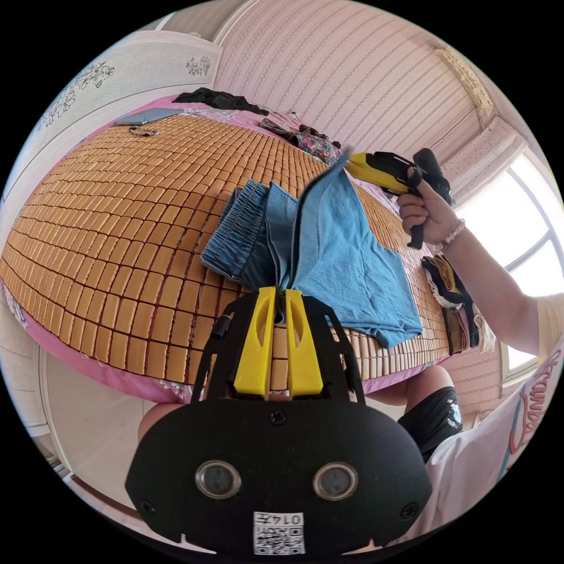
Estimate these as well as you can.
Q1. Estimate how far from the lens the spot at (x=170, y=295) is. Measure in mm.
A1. 157 mm from the camera.

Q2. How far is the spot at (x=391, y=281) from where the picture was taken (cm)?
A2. About 39 cm.

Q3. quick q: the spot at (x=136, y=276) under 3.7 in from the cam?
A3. no

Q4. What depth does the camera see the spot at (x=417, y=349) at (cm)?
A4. Somewhere near 34 cm.

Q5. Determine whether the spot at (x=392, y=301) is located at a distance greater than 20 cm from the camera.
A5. yes

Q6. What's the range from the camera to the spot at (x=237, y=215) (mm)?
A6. It's 199 mm away.

